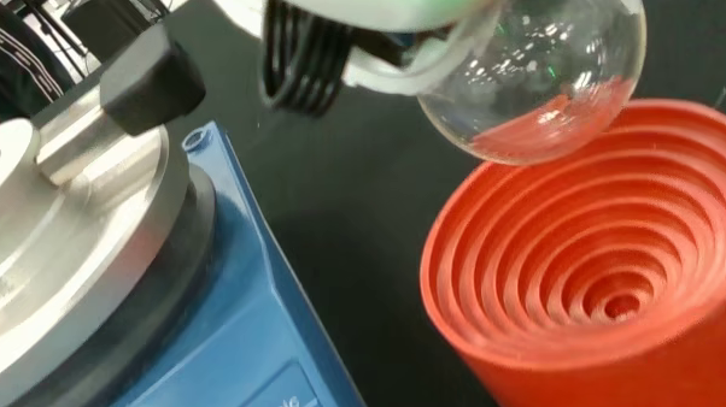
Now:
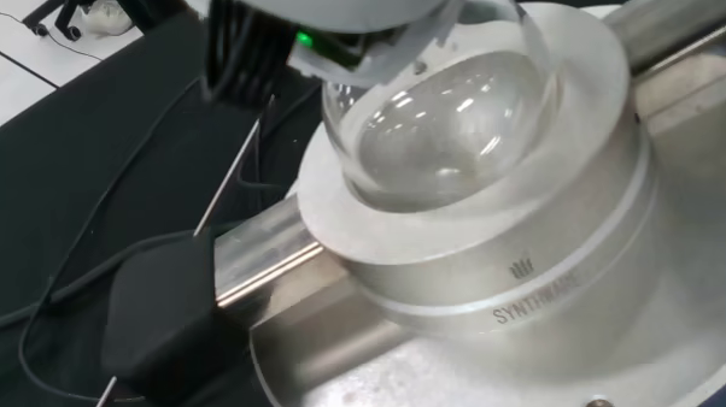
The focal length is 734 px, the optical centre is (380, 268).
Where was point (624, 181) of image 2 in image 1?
[26, 224]
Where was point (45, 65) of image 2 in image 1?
out of view
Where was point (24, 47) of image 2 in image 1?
out of view
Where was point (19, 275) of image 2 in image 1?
out of view
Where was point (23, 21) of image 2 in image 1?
out of view
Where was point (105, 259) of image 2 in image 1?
out of view
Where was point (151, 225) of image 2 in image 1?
out of view
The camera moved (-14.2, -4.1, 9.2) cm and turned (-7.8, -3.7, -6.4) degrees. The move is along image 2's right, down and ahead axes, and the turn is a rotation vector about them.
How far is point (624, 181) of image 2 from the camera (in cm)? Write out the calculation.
Same point in image 1: (26, 224)
Lens distortion: small
Without the rotation = (26, 224) rotated by (7.8, 3.7, 6.4) degrees = (89, 88)
Shift in x = 89 − 624 = -535 px
Pixels from centre = 89 − 380 = -291 px
Depth = (focal length × move right − pixels from centre × move ahead) ÷ shift = (734 × (-14.2) − (-291) × 9.2) ÷ (-535) = (-10422.8 − (-2677.2)) ÷ (-535) = -7745.6 ÷ (-535) = 14.5 cm
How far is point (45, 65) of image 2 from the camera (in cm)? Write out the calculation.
Same point in image 1: out of view, so can't triangulate
Depth by eye ≈ 317.6 cm
